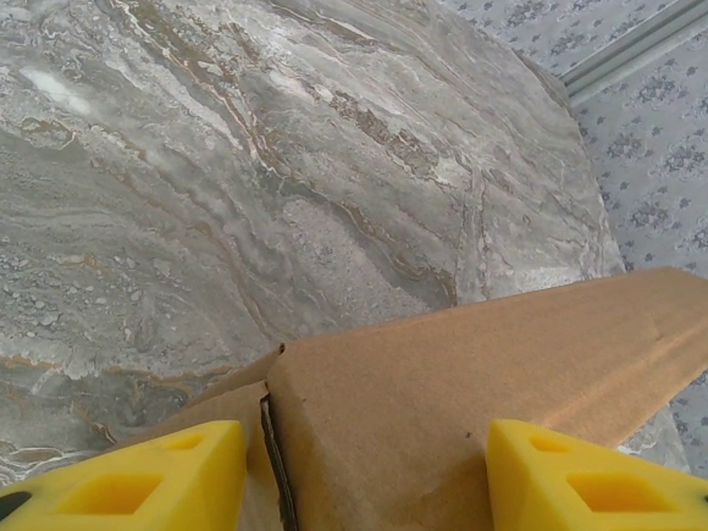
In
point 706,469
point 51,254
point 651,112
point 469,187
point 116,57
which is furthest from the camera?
point 651,112

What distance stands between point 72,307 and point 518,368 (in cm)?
19.3

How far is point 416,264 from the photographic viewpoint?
1.240 ft

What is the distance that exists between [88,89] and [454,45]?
1.368 ft

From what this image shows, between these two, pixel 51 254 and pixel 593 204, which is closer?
pixel 51 254

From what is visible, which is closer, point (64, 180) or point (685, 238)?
point (64, 180)

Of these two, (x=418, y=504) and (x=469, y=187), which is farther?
(x=469, y=187)

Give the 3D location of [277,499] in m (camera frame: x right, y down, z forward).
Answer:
(-0.015, 0.045, 0.091)

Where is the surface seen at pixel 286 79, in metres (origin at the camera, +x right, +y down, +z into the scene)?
(-0.050, -0.136, 0.351)

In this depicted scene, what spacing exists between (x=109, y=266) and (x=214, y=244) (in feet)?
0.189

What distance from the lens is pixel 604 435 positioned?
5.08 inches

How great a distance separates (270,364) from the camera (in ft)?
0.331

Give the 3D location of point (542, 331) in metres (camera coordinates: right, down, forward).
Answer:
(0.062, 0.022, 0.156)

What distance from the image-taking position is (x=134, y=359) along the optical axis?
22.6cm

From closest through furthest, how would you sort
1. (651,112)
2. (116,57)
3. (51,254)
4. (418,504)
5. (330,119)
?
(418,504), (51,254), (116,57), (330,119), (651,112)

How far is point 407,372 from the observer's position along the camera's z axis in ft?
0.361

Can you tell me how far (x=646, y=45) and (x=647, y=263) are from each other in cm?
31.9

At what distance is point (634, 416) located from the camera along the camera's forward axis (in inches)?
5.72

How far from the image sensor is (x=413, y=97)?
45.2cm

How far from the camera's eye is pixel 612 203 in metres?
0.737

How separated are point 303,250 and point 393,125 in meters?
0.170

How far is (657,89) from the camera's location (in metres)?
0.698

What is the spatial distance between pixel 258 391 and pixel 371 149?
31.5 centimetres
